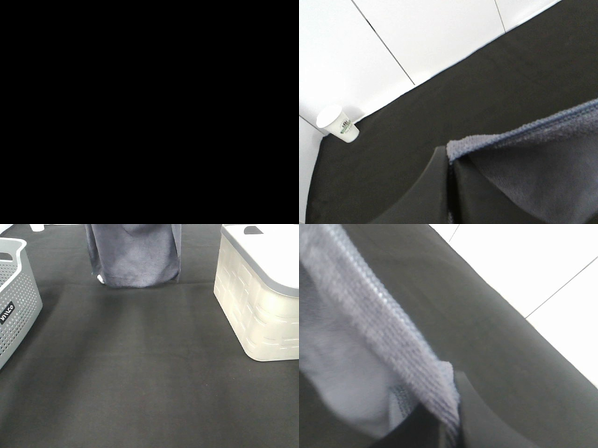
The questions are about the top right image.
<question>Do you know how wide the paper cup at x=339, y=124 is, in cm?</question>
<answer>8.2 centimeters</answer>
